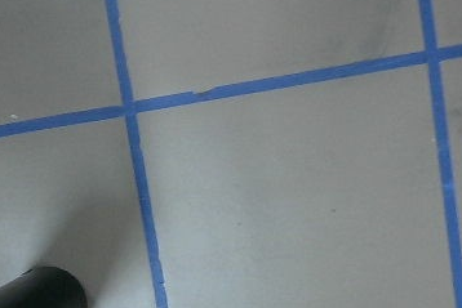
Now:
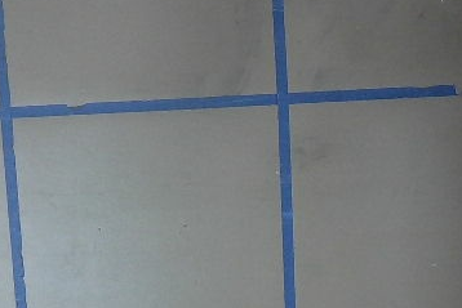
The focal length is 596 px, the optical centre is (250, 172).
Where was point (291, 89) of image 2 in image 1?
[440, 43]
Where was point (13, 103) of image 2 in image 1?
[136, 97]
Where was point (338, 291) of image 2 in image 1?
out of view
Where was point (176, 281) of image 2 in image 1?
[329, 273]
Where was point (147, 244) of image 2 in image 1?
[294, 235]
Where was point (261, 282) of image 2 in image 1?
[425, 266]
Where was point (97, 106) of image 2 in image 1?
[225, 89]
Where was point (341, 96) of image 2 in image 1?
out of view
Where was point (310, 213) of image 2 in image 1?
out of view
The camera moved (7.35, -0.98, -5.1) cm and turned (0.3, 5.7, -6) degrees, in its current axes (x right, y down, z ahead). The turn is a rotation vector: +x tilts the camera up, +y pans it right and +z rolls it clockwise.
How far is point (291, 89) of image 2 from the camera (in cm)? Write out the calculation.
Match in image 1: (440, 43)
Lens distortion: small
With the camera's turn undone = (440, 43) rotated by (-0.3, -5.7, 6) degrees = (388, 67)
Disparity in x = 388 - 291 = 97 px
Pixels from centre = 388 - 250 = 138 px
Depth = (focal length * move right - pixels from centre * move ahead) / disparity = (596 * 7.35 - 138 * (-5.1)) / 97 = (4380.6 - (-703.8)) / 97 = 5084.4 / 97 = 52.4 cm
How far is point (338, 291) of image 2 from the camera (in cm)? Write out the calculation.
Match in image 1: out of view, so can't triangulate
Estimated depth ~ 54.4 cm
